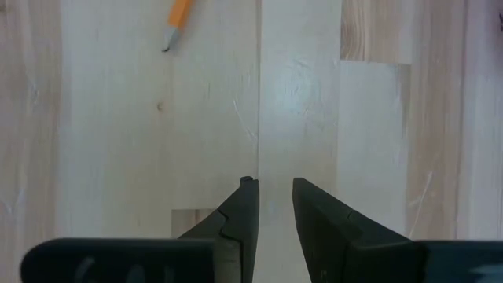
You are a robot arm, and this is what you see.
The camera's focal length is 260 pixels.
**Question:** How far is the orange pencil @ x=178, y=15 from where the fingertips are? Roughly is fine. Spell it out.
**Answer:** nine centimetres

